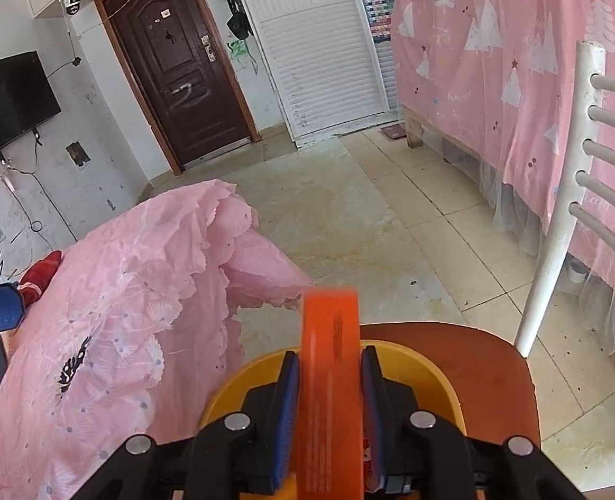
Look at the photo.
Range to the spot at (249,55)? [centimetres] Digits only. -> 241.6
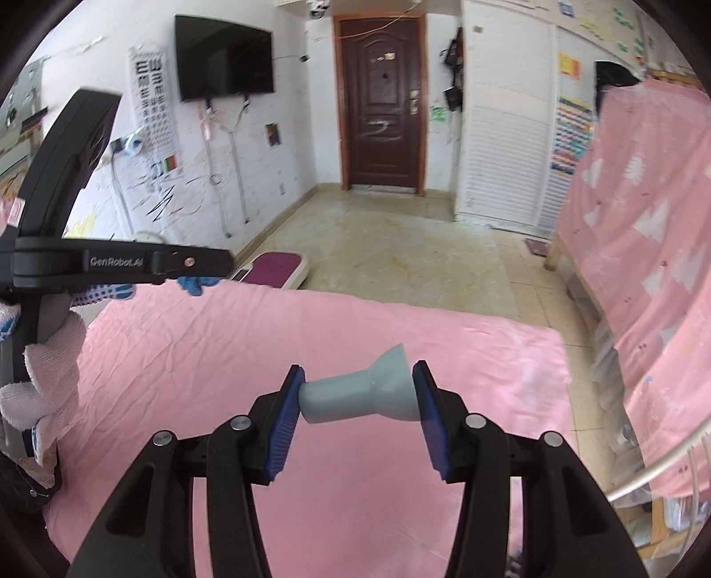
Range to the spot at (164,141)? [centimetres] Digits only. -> 87.1
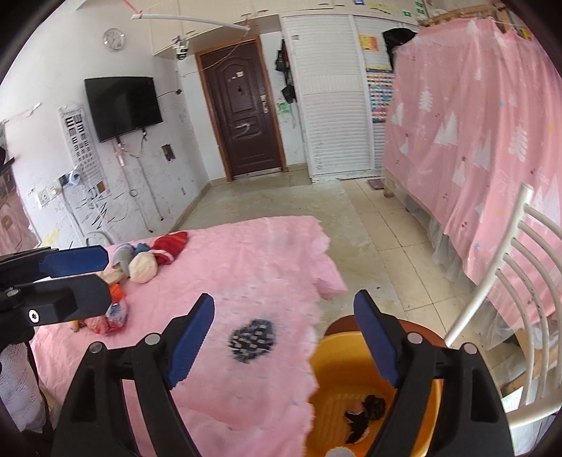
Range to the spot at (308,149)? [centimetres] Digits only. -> 223.7
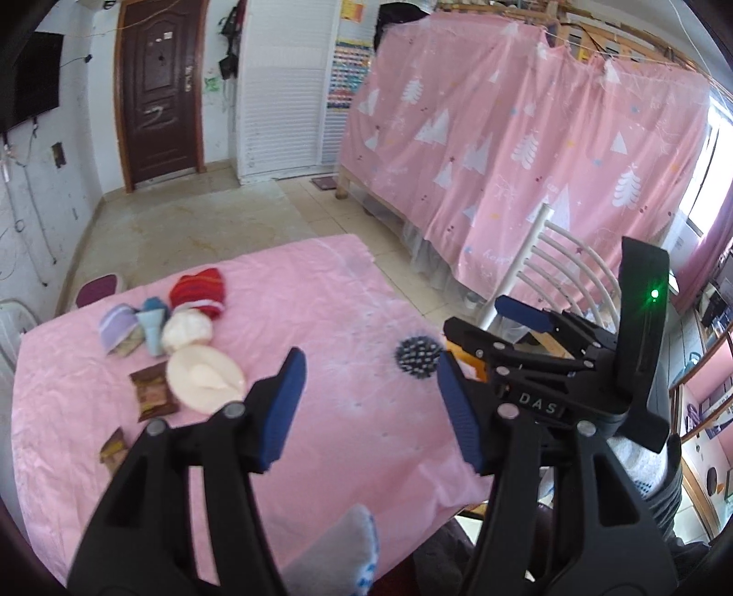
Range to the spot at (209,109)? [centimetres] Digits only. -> 194.0
